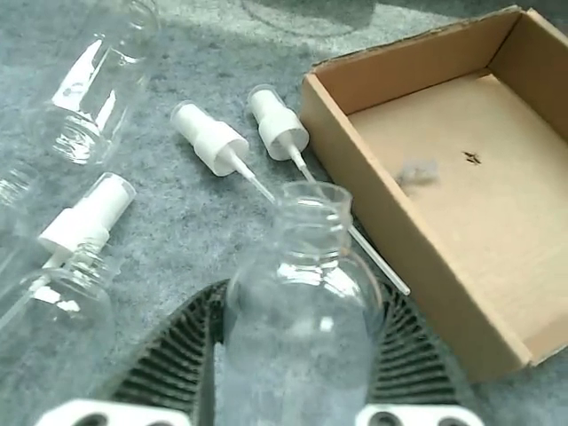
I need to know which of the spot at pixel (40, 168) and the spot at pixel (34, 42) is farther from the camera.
I think the spot at pixel (34, 42).
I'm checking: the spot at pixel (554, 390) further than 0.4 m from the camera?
No
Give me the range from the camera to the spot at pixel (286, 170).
Depth: 0.211 m.
